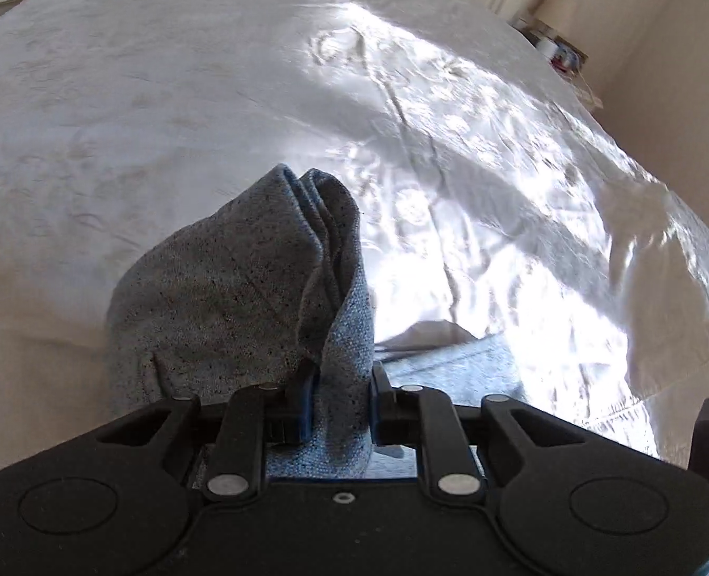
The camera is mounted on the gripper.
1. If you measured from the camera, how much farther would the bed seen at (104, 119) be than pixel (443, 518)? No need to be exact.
34 cm
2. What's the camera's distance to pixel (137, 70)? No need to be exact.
46 cm
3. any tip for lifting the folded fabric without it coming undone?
pinch all layers firmly, lift slowly
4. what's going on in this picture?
a black gripper has its jaws around a folded grey-blue speckled cloth on a shiny, pale bedspread lit by patches of sunlight.
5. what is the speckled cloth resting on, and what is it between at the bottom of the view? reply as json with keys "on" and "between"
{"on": "shiny pale bedspread", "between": "black gripper jaws"}
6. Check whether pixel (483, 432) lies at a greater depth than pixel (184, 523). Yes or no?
yes
